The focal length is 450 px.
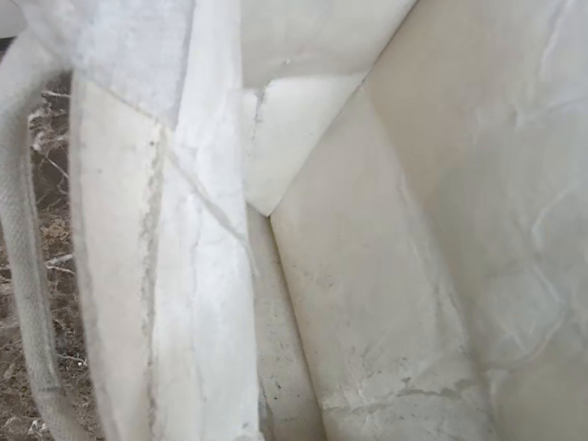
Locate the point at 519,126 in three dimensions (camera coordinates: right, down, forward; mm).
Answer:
(70, -27, 189)

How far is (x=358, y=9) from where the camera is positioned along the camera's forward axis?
20.6 cm

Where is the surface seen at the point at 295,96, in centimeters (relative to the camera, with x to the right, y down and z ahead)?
(-0.3, -5.5, 24.1)

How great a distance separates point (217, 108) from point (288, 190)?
0.685ft

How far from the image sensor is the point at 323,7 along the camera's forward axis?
7.80 inches

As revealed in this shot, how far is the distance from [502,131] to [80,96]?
6.17 inches

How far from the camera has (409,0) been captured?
0.696 ft

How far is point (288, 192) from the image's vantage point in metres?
0.32

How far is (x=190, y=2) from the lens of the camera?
9.9 cm

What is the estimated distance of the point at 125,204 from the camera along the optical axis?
8.1 cm

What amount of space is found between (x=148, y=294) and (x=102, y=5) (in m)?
0.05

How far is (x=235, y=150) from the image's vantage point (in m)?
0.12

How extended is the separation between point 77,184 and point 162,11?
0.04m

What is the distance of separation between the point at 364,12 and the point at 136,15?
0.14 metres

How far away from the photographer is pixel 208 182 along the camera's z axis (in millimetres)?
103

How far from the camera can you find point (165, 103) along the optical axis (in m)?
0.09

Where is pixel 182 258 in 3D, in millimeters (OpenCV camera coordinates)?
(-23, 7, 92)
